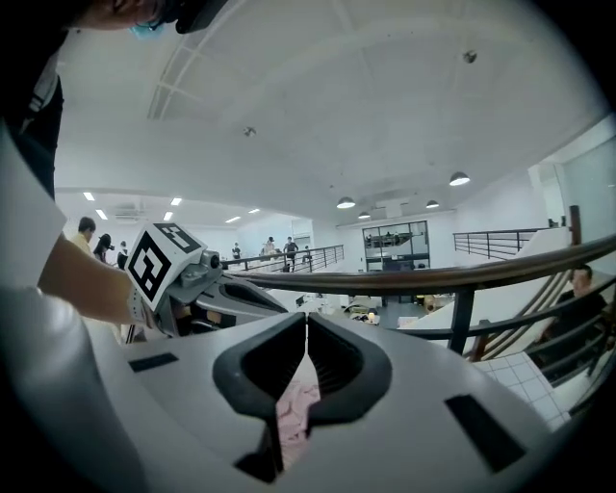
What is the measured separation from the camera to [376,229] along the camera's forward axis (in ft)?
22.88

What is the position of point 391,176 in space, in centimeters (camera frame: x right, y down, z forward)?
(292.4, -231.0, 447.9)

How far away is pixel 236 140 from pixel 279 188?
66.15 inches

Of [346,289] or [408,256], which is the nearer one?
[346,289]

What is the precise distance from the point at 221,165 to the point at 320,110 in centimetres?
220.7

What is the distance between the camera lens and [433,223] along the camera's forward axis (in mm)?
5500

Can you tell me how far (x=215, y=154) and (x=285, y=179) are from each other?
198.1 centimetres

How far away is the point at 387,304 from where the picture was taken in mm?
6977

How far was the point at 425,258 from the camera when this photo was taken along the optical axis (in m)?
6.05

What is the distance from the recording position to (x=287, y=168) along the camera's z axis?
3.82m

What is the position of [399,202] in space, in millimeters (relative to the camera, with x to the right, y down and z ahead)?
(3792, -1633, 5342)

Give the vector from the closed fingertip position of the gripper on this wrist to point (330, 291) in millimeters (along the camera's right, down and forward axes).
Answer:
(96, 145, 458)

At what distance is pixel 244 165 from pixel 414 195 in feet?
21.62

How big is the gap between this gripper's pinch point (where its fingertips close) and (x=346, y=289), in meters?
0.47

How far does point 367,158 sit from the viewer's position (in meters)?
3.61

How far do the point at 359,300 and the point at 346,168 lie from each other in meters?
6.87

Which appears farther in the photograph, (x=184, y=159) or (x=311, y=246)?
(x=311, y=246)

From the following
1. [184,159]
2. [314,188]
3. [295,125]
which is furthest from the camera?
[314,188]

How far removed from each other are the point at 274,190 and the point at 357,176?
9.151 ft

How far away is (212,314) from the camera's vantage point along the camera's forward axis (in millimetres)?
120

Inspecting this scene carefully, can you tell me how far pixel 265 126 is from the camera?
2345mm

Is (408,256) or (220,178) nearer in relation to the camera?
(220,178)

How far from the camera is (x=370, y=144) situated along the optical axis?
3.09 m

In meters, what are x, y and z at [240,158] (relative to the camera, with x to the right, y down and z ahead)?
(-1.497, -1.836, 2.762)

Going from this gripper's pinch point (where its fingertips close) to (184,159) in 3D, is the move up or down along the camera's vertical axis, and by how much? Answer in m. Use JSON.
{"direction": "up", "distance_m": 1.529}

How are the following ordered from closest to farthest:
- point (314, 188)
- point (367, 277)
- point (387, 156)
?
point (367, 277)
point (387, 156)
point (314, 188)

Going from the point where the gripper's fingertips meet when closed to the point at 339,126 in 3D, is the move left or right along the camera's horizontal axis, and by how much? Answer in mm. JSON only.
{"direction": "right", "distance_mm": 655}
